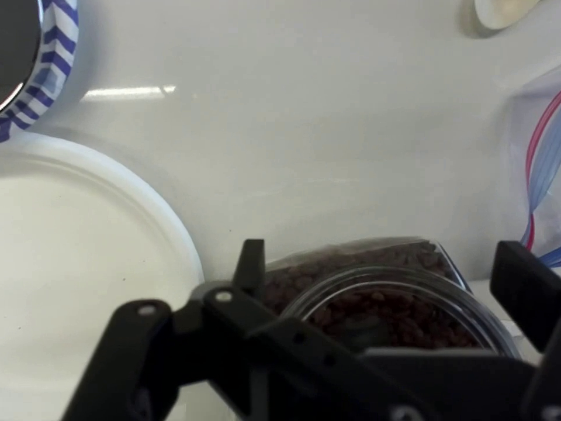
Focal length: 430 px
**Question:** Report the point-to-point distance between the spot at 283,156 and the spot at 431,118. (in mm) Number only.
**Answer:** 111

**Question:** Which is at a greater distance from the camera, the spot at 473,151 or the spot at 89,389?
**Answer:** spot at 473,151

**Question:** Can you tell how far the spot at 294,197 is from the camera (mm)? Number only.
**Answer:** 312

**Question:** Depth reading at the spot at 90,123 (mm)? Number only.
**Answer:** 276

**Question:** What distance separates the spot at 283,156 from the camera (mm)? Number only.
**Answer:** 300

